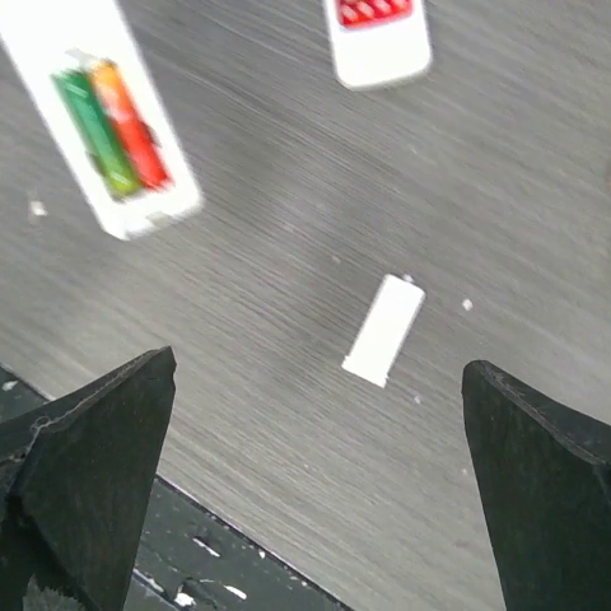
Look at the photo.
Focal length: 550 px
I need to move sideways to line up with the green battery at x=107, y=153, and the move is 0.071 m to the left.
Relative to the gripper, the red-orange battery at x=134, y=133 is on the left.
Along where the gripper points, the separation between its tips and the red-orange battery at x=134, y=133 is 0.082 m.
Only counting the approach direction, the green battery at x=107, y=153 is forward of the fingertip plane by 0.076 m.
